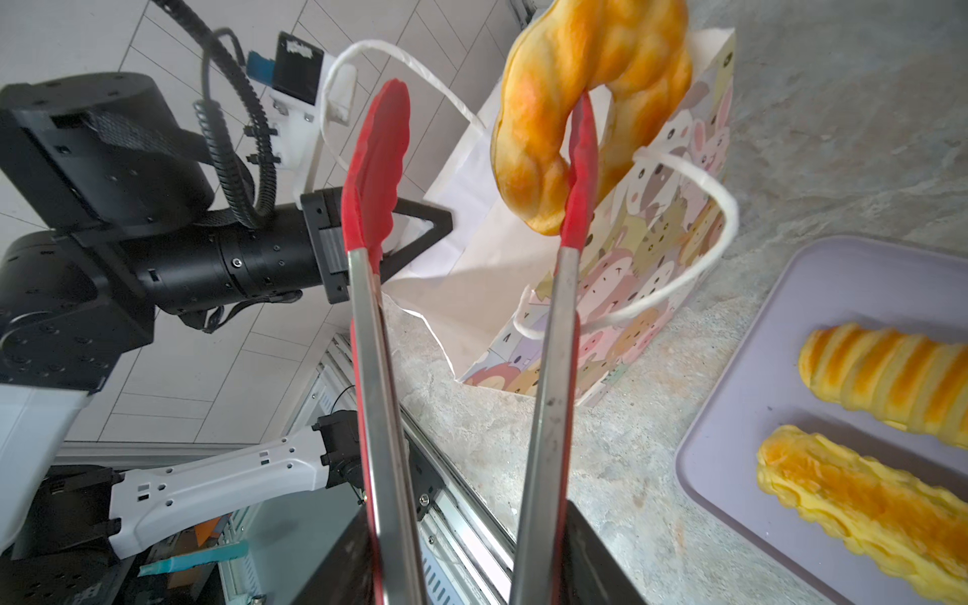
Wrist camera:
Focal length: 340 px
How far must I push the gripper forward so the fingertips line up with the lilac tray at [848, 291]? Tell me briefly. The lilac tray: 222 mm.
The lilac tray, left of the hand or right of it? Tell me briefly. Hmm, right.
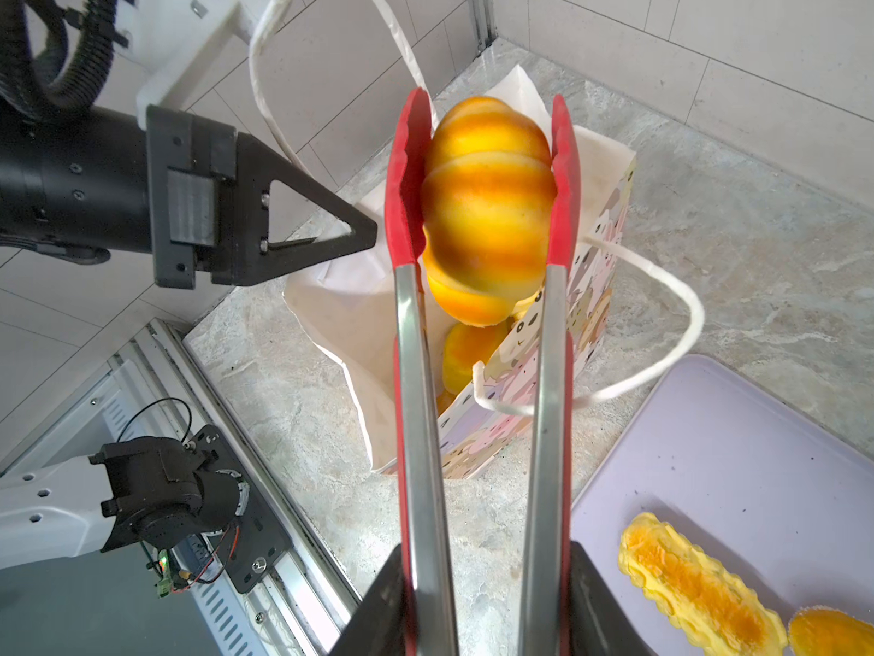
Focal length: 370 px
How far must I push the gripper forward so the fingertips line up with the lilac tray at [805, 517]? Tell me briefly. The lilac tray: 185 mm.
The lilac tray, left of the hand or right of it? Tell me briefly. Hmm, right.
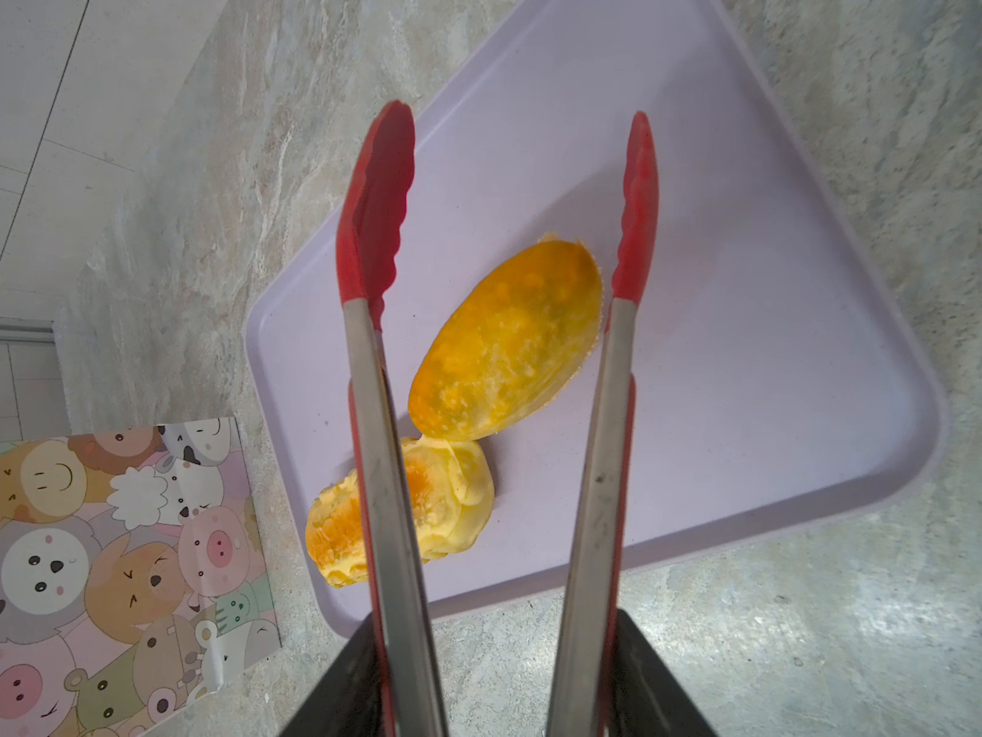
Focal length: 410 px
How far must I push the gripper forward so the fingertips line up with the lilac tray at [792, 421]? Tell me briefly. The lilac tray: 85 mm.
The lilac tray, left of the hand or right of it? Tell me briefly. Hmm, right.
